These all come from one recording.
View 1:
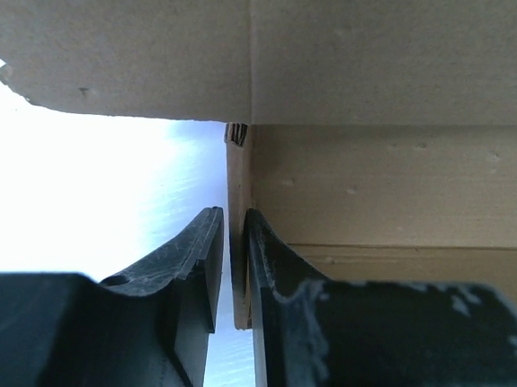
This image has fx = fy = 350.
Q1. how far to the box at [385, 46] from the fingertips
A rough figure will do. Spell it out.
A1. Ten centimetres.

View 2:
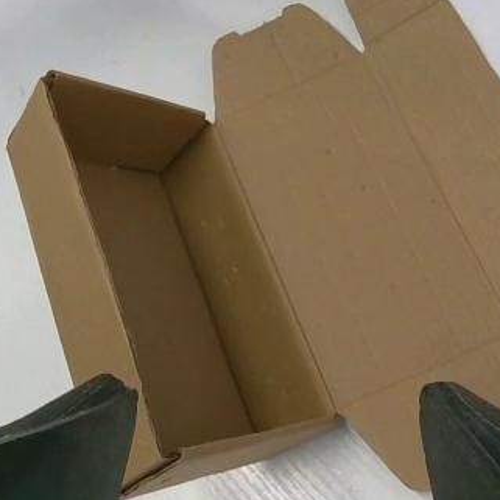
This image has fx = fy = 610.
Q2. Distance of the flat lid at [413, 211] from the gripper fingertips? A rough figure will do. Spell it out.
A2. Nineteen centimetres.

